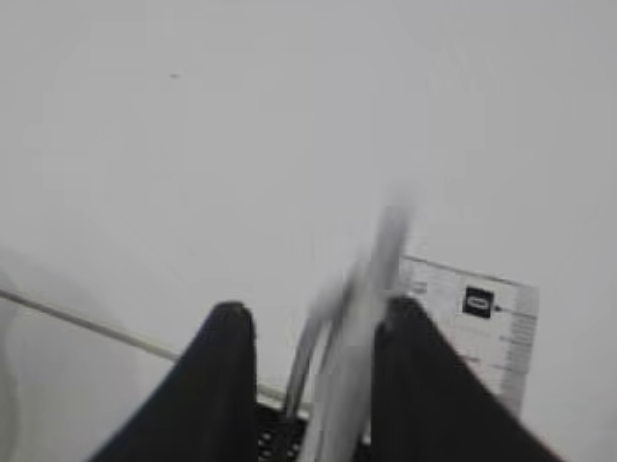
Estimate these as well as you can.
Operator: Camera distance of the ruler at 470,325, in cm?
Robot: 15.8 cm
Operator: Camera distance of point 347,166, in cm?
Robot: 39.9 cm
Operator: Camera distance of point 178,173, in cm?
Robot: 39.8 cm
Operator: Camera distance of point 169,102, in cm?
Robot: 44.0 cm
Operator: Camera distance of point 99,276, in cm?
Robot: 35.2 cm
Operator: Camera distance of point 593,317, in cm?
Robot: 32.7 cm
